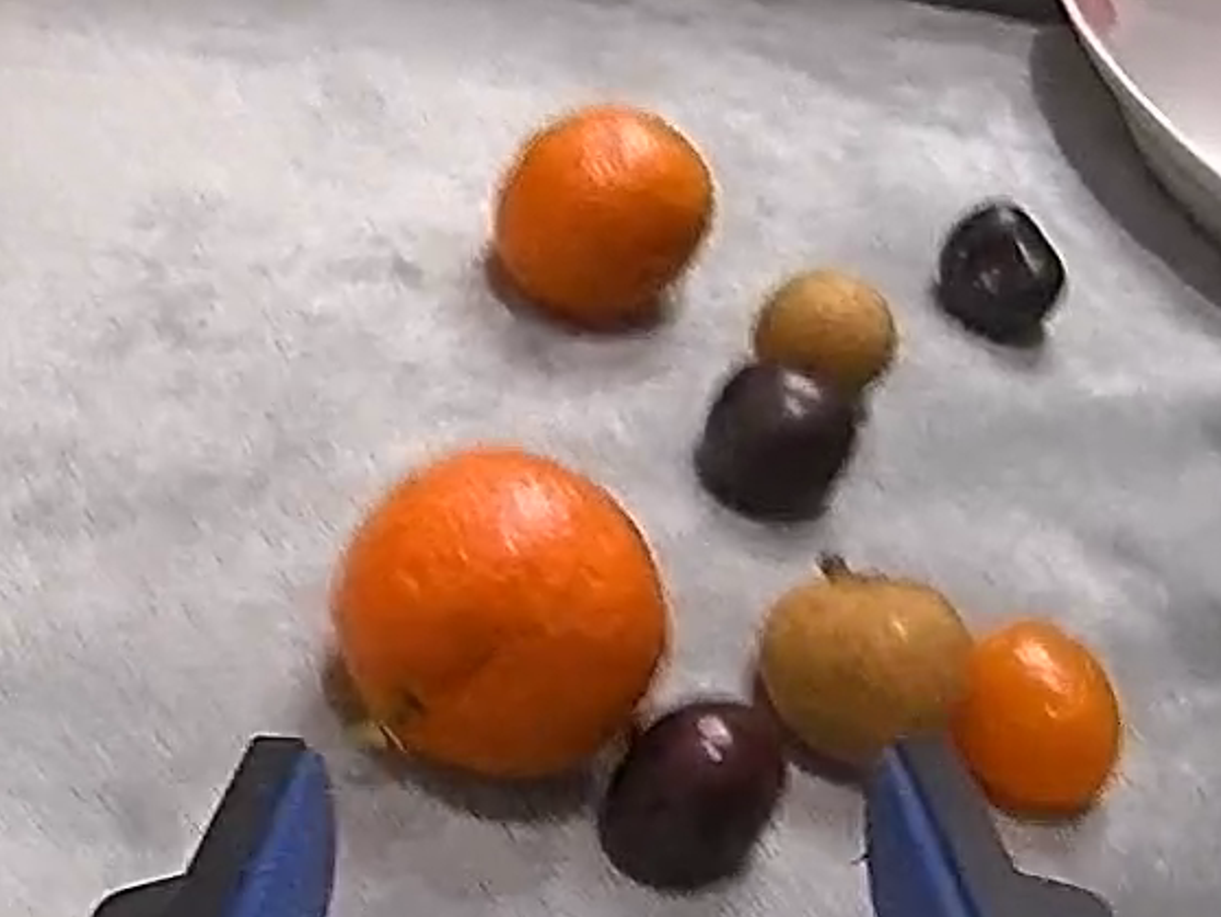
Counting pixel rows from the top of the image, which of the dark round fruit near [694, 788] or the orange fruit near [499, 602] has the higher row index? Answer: the dark round fruit
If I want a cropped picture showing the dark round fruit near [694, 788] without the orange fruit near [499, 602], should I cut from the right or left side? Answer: left
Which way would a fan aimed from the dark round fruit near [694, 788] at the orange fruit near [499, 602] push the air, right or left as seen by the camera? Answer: left
